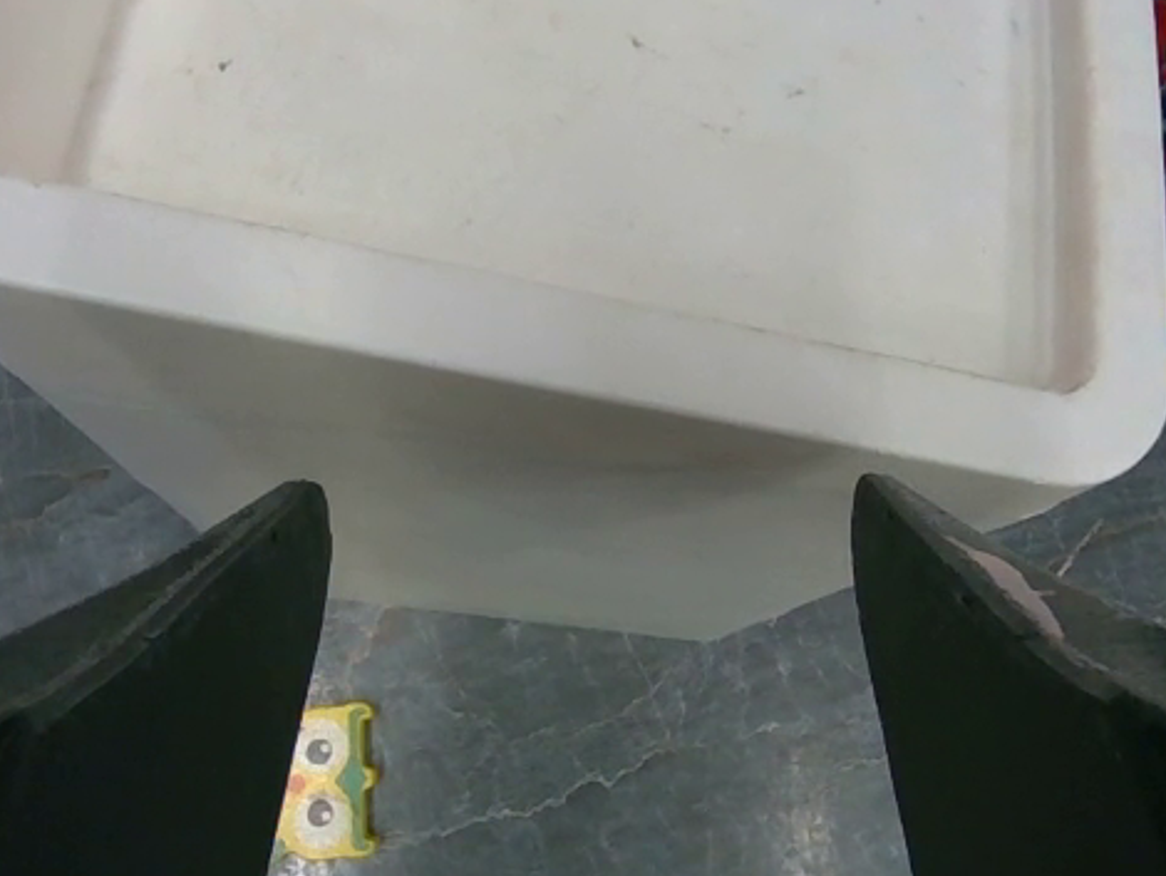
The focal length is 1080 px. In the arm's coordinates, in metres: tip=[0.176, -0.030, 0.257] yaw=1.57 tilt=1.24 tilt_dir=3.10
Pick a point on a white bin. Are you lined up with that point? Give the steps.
White bin: pixel (534, 174)
Where the gripper would land if it went straight down: (507, 667)
Error right in the picture ≈ -0.008 m (measured parallel to the ground, though from here the point appears right of the landing spot)
Error up in the picture ≈ 0.058 m
Picture right, in the arm's axes = (cos(yaw), sin(yaw)) = (cos(1.57), sin(1.57)) = (0.001, 1.000)
Picture up, in the arm's axes = (-sin(yaw), cos(yaw)) = (-1.000, 0.001)
Move = error right × picture right + error up × picture up = -0.008 × (0.001, 1.000) + 0.058 × (-1.000, 0.001) = (-0.058, -0.008) m
New position = tip + move = (0.176, -0.030) + (-0.058, -0.008) = (0.118, -0.038) m
Length of the move = √((-0.058)² + (-0.008)²) = 0.059 m
Lined up (within 0.02 m)? 0.059 ≥ 0.02, so no
